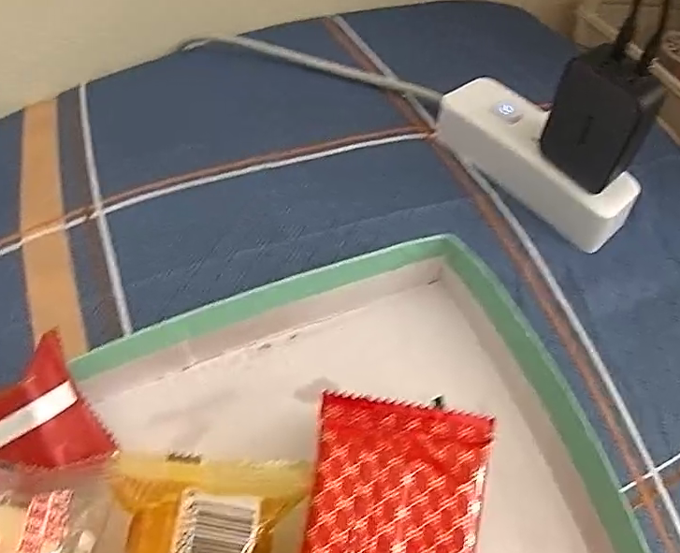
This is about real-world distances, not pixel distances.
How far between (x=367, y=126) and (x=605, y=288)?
0.532 ft

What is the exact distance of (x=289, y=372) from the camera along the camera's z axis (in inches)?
9.42

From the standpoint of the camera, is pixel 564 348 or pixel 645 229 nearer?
pixel 564 348

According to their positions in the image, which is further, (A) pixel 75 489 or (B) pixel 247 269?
(B) pixel 247 269

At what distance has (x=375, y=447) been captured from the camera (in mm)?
183

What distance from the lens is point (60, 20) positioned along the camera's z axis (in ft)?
1.15

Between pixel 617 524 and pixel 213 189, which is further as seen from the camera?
pixel 213 189

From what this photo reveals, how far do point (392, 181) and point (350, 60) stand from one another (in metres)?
0.13

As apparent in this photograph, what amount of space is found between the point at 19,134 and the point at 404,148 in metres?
0.26

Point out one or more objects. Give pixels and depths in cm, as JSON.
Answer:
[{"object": "black charger", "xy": [555, 158], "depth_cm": 28.4}]

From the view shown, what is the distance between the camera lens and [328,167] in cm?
31.6

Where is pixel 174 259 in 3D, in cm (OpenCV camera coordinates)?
(-7.9, -1.0, 27.3)

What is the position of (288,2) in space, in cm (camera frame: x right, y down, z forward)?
(-3.0, -22.0, 41.9)

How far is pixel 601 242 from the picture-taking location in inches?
11.47

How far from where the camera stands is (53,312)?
25.4 centimetres

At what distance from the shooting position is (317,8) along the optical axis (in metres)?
0.43

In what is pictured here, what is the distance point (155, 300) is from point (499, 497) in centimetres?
17.4

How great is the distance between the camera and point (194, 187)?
304 millimetres
